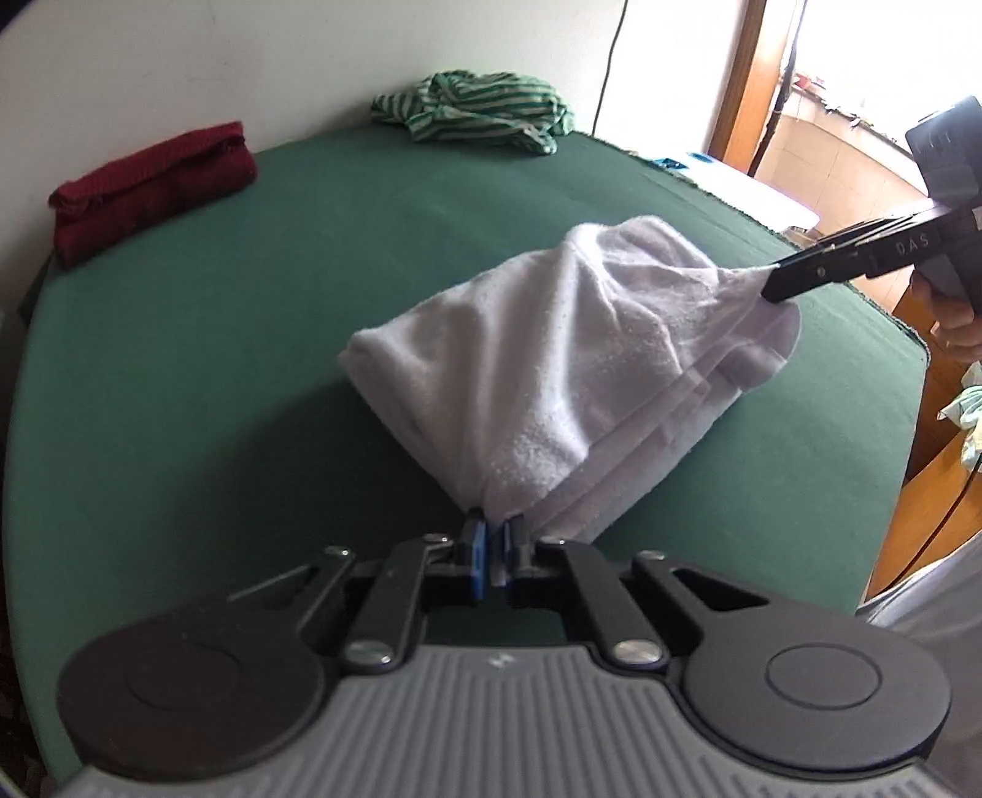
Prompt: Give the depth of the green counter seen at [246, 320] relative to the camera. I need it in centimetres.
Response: 27.1 centimeters.

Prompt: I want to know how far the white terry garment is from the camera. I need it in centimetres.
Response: 18.2 centimeters.

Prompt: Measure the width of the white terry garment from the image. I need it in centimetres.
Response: 12.6 centimeters.

